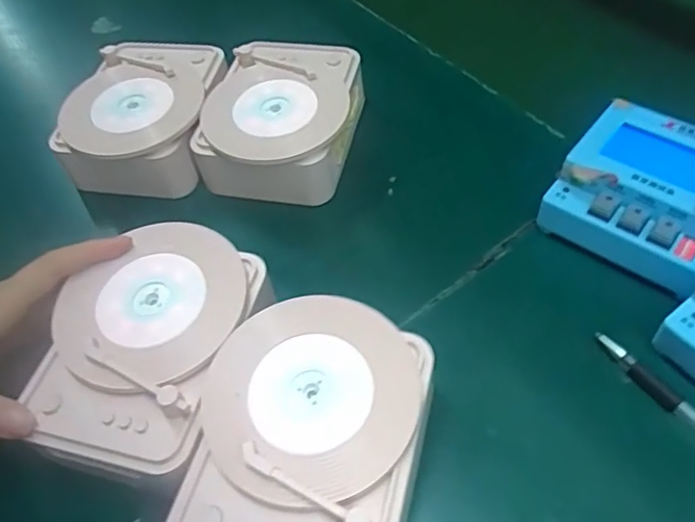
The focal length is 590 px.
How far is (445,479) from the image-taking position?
32.2 cm

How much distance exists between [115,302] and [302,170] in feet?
0.46

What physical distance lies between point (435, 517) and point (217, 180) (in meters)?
0.25

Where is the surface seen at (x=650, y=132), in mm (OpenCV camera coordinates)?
(193, -82, 368)

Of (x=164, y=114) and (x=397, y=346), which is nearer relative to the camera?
(x=397, y=346)

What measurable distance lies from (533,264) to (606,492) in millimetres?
134

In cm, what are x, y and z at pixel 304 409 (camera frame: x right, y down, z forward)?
(-2.0, 6.8, 27.5)

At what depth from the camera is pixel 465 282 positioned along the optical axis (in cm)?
36.2

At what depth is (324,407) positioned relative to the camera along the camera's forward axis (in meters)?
0.28

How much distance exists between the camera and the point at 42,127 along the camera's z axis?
60.22 inches

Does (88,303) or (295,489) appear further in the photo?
(88,303)

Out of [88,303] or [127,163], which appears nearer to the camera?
[88,303]

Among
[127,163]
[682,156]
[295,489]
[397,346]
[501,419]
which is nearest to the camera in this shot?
[295,489]

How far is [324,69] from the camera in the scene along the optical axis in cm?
43.2

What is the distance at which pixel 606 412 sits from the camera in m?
0.31

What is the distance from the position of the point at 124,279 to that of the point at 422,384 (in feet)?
0.56

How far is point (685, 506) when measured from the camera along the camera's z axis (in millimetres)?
290

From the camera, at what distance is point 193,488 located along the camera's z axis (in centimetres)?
26.4

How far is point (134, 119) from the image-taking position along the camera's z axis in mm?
407

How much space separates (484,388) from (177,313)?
171mm

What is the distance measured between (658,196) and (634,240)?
29 millimetres

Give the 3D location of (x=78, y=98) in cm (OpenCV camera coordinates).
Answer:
(-19.4, -11.8, 42.4)

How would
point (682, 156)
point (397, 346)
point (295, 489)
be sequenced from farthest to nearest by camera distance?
point (682, 156) → point (397, 346) → point (295, 489)
